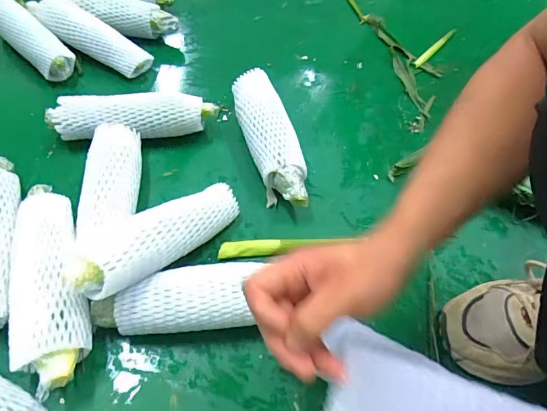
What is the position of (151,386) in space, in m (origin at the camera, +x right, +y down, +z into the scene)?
(-0.129, 0.191, 0.447)

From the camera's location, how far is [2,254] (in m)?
0.476

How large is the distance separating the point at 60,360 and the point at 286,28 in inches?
31.81

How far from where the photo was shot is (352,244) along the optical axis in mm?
316

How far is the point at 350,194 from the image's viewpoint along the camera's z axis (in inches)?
24.35

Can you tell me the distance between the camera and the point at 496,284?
0.484m

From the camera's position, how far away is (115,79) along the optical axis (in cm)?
73.6

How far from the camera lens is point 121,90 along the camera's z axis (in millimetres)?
740

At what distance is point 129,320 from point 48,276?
0.315 feet

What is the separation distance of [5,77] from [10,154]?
6.50 inches

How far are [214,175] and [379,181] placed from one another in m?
0.252

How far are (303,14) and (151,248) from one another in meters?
0.731

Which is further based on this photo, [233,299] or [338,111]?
[338,111]

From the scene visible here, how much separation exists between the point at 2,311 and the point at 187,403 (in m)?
0.217

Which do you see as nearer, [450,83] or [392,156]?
[392,156]

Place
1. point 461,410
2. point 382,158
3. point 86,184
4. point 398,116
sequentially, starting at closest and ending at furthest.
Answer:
point 461,410
point 86,184
point 382,158
point 398,116

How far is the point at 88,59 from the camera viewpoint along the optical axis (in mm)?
740

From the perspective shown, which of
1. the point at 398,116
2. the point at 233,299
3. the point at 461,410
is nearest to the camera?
the point at 461,410

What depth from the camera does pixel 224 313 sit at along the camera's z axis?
1.454 ft

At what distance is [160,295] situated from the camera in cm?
44.2

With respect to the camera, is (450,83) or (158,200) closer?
(158,200)

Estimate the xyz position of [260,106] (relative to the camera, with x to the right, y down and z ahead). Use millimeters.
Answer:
(-20, -149, 609)

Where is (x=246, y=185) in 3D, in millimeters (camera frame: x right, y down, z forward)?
(-40, -30, 612)
